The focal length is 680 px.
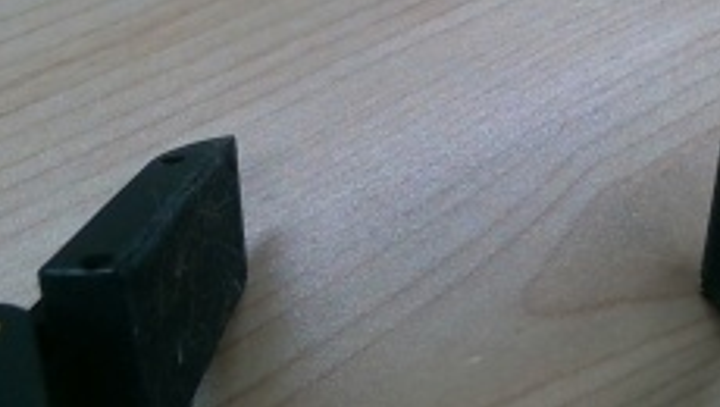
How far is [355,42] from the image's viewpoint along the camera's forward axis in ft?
0.411

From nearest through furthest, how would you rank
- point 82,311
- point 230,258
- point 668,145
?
point 82,311 → point 230,258 → point 668,145

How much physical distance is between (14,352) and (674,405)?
8.4 cm

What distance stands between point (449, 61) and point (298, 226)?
41 millimetres

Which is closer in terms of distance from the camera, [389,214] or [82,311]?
[82,311]

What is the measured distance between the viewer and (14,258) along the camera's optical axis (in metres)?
0.112

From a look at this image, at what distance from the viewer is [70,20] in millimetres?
131

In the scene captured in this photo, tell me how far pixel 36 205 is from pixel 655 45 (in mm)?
113

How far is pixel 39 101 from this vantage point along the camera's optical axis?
0.124 m

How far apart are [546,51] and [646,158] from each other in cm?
2.7

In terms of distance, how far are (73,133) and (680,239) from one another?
0.104 meters

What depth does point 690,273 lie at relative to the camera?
0.342ft

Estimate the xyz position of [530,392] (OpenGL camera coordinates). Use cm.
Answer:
(2.5, -2.7, -9.9)

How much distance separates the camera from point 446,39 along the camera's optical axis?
12.4 centimetres

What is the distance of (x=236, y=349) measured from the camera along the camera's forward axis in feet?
0.341

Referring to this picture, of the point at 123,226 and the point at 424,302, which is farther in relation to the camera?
the point at 424,302

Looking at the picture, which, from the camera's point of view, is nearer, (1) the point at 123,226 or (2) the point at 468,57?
(1) the point at 123,226

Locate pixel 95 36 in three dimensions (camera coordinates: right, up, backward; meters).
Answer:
(-0.050, 0.032, -0.129)

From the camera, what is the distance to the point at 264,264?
10.9 centimetres

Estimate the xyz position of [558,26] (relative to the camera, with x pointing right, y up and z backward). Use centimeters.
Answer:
(3.8, 3.4, -12.4)

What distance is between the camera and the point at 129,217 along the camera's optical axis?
2.86 inches

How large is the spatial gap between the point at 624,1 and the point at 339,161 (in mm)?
64

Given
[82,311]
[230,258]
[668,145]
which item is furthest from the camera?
[668,145]
